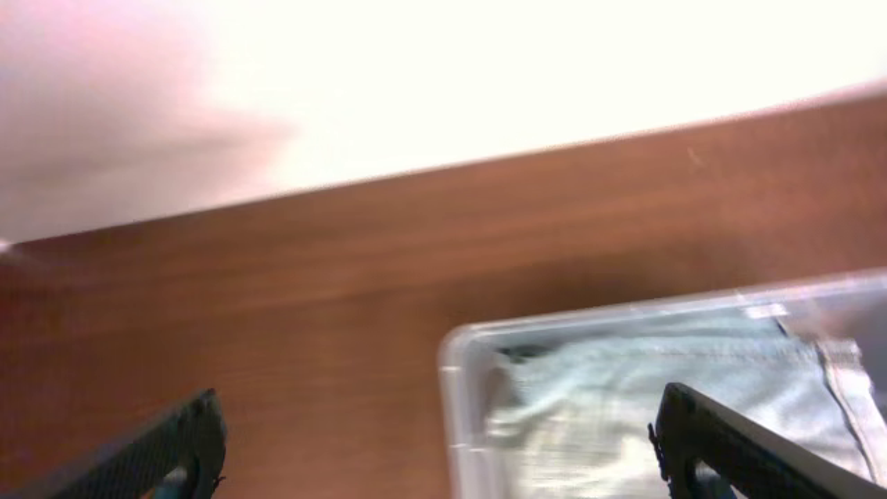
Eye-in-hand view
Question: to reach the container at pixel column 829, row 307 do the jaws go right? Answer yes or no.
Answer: yes

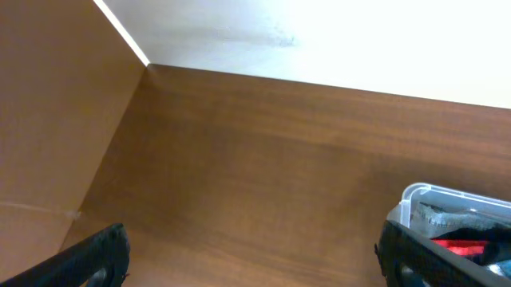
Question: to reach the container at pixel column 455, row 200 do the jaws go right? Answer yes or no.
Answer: yes

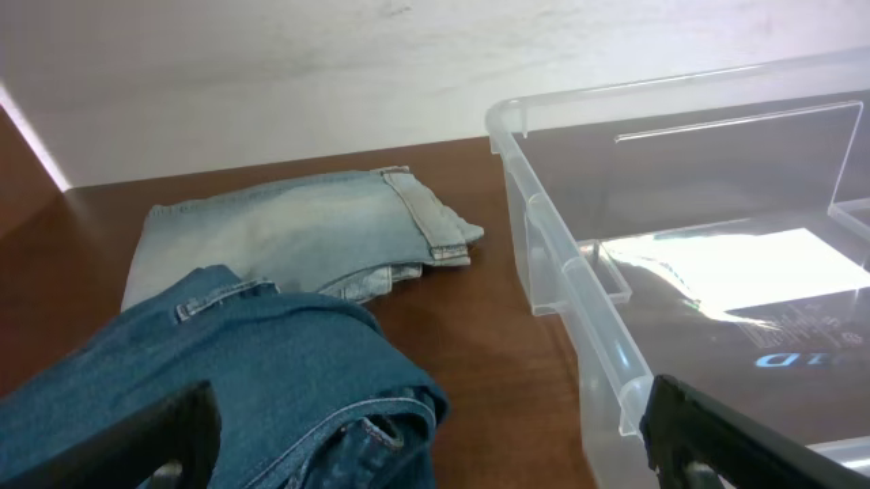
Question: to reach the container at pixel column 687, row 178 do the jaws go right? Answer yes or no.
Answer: yes

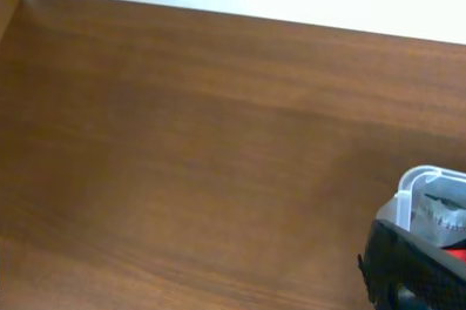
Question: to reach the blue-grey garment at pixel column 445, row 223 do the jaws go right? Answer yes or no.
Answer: yes

